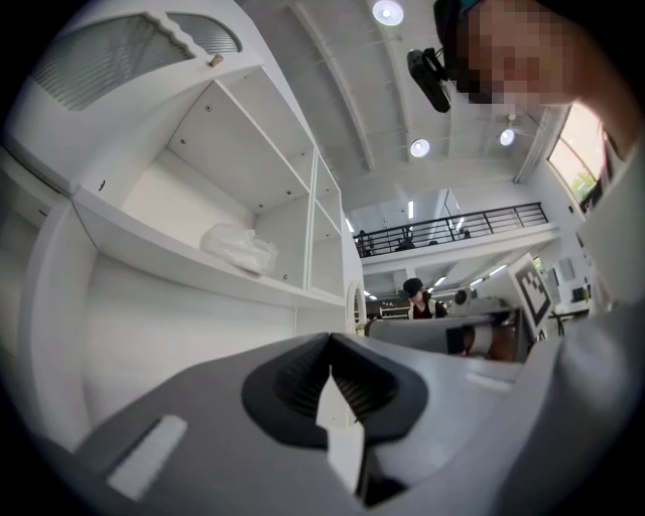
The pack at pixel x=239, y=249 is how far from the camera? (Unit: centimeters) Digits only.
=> 20.1
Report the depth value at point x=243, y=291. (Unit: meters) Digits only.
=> 0.324
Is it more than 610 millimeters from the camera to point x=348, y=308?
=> yes
